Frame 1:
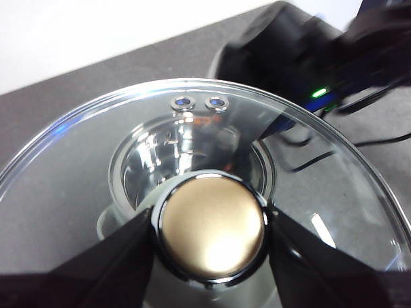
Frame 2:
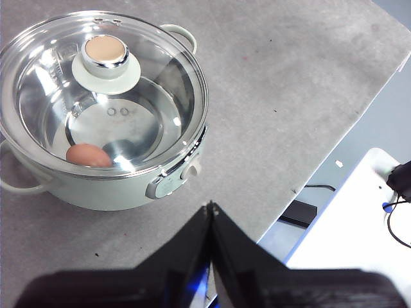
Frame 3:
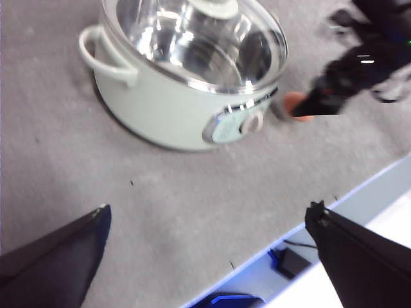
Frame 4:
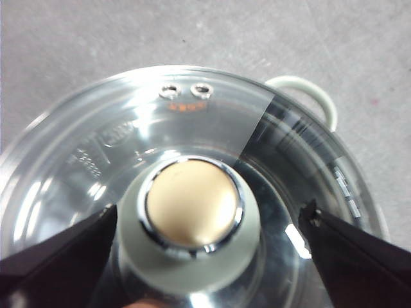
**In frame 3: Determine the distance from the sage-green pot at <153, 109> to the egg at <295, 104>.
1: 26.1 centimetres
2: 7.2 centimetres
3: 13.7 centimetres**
1

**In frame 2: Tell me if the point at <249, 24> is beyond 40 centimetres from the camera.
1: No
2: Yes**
2

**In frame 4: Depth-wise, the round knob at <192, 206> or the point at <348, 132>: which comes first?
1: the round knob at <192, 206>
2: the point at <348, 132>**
1

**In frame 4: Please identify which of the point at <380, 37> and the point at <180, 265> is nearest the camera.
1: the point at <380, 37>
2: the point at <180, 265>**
2

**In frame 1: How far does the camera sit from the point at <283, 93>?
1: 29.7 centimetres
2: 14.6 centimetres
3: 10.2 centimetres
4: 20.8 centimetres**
1

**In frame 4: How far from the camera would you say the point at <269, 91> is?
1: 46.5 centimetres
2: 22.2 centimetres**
2

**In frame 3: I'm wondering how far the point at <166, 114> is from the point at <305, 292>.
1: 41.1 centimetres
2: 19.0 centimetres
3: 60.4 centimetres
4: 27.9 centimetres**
4

